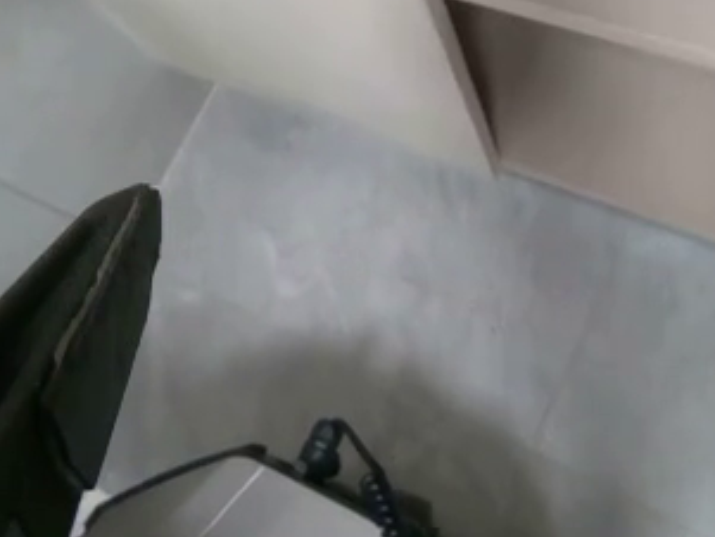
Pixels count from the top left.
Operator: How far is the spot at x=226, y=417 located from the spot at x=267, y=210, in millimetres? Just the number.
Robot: 234
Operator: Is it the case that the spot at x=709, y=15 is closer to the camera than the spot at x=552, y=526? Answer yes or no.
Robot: yes
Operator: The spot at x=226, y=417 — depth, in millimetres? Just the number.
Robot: 870
